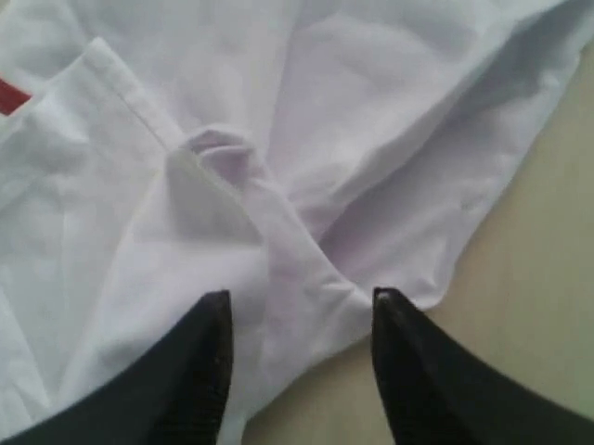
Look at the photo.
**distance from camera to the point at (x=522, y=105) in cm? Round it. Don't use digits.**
fourteen centimetres

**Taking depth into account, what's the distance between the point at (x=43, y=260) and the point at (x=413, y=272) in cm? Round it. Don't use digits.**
sixteen centimetres

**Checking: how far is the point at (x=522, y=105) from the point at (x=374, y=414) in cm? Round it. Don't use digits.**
eleven centimetres

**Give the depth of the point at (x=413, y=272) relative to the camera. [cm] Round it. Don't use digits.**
fifteen centimetres

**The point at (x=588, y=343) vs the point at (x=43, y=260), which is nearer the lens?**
the point at (x=588, y=343)

